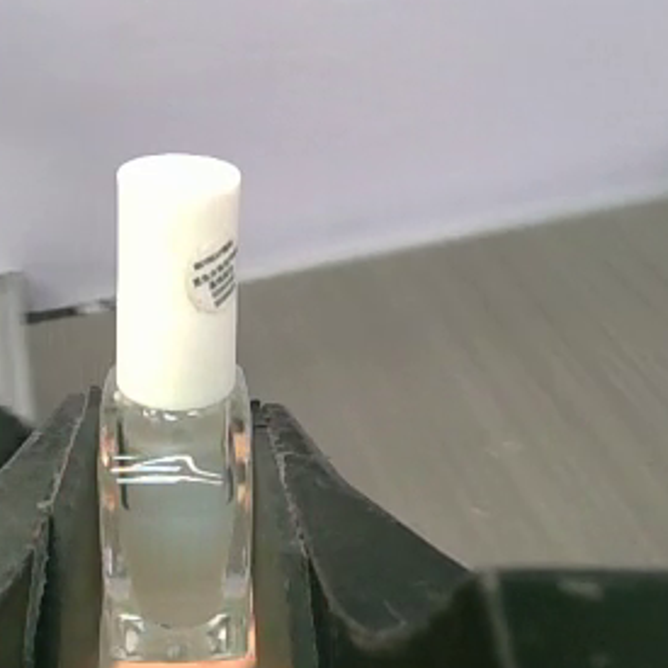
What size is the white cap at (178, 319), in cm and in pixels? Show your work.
True span: about 3.2 cm
Endpoints: (178, 156), (178, 409)
Span in the image = 409 - 156 = 253 px
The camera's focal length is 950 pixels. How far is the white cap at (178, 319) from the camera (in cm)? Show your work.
Distance from the camera = focal length * true span / span in the image = 950 * 3.2 / 253 = 12.0 cm
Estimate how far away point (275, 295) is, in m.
0.82
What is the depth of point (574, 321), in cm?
76.4
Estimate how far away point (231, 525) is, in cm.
12.5
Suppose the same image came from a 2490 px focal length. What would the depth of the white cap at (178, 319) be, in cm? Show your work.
Distance from the camera = focal length * true span / span in the image = 2490 * 3.2 / 253 = 31.5 cm
